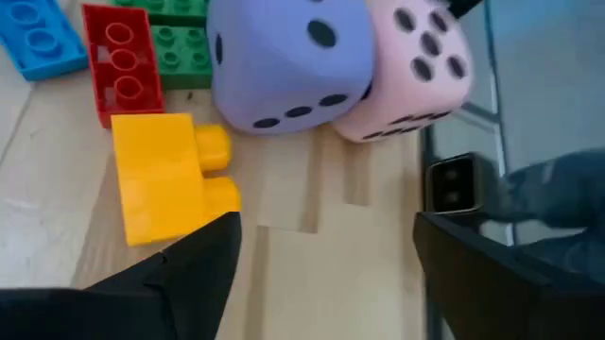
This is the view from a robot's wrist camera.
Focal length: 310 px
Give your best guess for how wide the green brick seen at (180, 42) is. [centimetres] Around 3.0 centimetres, I'd say.
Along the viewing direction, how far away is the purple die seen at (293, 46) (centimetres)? I'd estimate 14.9 centimetres.
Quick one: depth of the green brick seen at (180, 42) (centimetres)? Its depth is about 18.5 centimetres.
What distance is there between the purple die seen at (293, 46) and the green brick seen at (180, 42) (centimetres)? I get 8.1 centimetres.
